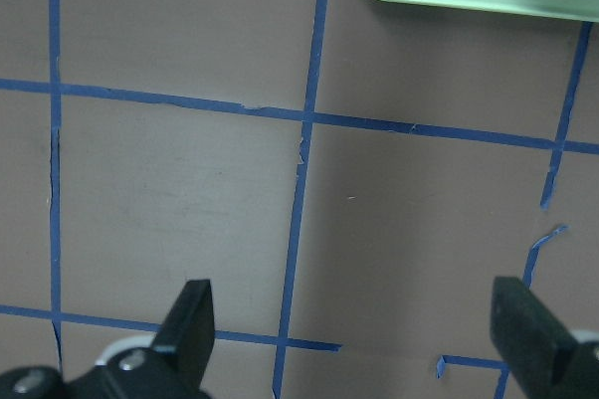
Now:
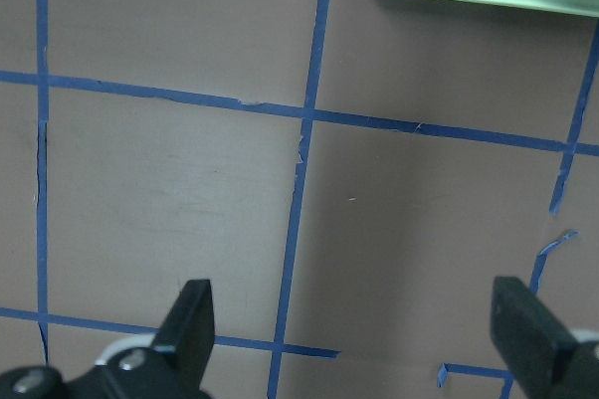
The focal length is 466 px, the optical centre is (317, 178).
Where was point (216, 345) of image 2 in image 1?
[222, 341]
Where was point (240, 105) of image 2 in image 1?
[243, 110]
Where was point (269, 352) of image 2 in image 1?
[273, 346]
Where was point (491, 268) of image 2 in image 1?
[485, 262]
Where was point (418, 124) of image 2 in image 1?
[413, 125]
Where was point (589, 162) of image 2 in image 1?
[577, 159]
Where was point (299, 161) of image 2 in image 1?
[300, 162]
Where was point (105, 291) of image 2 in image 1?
[116, 289]
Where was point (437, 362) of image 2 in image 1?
[435, 354]
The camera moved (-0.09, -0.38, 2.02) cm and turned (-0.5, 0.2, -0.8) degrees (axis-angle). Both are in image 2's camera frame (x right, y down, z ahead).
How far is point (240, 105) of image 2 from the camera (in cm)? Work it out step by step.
Match in image 1: (243, 110)
Lens distortion: small
Corrected for the turn = (243, 110) rotated by (0.5, -0.2, 0.8) degrees = (242, 105)
Shift in x = 242 - 240 = 2 px, too small to triangulate
Estimated depth: about 41.7 cm
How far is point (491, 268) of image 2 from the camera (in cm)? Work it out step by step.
Match in image 1: (485, 262)
Lens distortion: small
Corrected for the turn = (485, 262) rotated by (0.5, -0.2, 0.8) degrees = (482, 260)
Shift in x = 482 - 491 = -9 px, too small to triangulate
Estimated depth: about 44.8 cm
